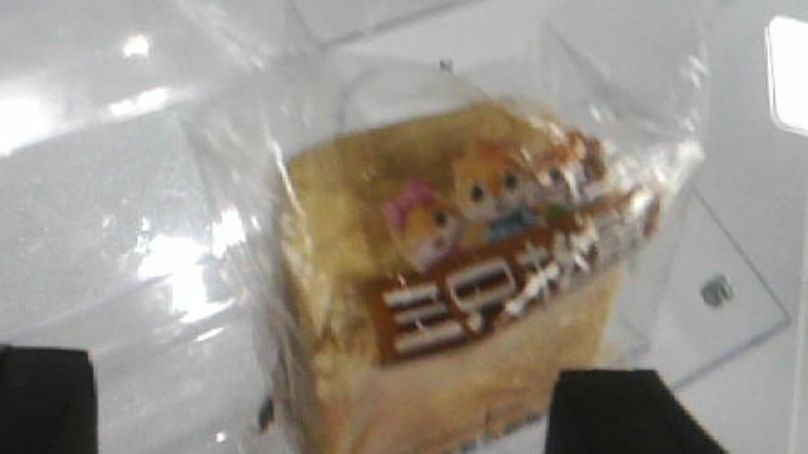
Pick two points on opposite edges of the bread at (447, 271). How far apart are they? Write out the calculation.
Physical size ≈ 7.3 cm
Edge pixels: (283, 349), (633, 185)
Apparent size = √((633 − 283)² + (349 − 185)²) = 387 px
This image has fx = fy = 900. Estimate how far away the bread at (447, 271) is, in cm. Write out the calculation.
Distance from the camera = focal length × physical size ÷ apparent size = 900 × 7.3 ÷ 387 = 17.0 cm
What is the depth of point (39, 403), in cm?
9.8
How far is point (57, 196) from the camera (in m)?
0.35
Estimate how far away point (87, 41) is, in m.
0.39
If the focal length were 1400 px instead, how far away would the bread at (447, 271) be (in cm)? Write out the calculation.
Distance from the camera = focal length × physical size ÷ apparent size = 1400 × 7.3 ÷ 387 = 26.4 cm
